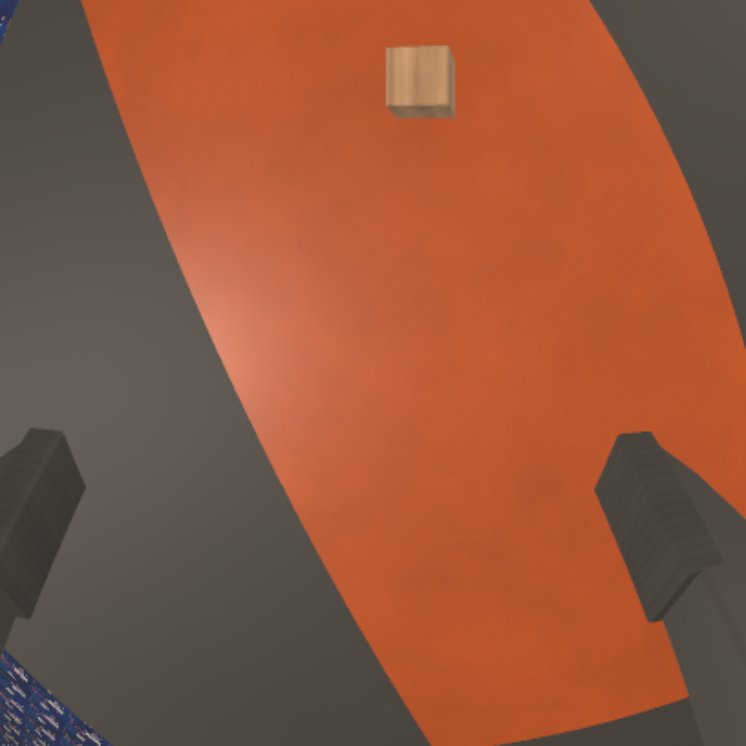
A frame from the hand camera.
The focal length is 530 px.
Prompt: The cube — how far ahead of the fingertips along the approach axis?
Response: About 12.4 centimeters.

Prompt: How should I move — left/right, up/down — so the gripper aims at the cube?
Response: Right: 2.8 centimeters, up: 5.3 centimeters.

Prompt: How much do I need to move up or down, in my own frame, to center the gripper on the surface at (119, 468)?
Response: Down: 14.1 centimeters.

Prompt: Is the surface at (629, 337) on the left or right of the gripper as seen in the photo?
Response: Right.

Prompt: How far above or below the gripper's pointing line does the surface at (326, 659) sit in the in-hand camera?
Response: Down: 21.8 centimeters.

Prompt: In which direction and by how much should the end effector translate sideways to align with the surface at (326, 659)?
Response: Left: 0.8 centimeters.

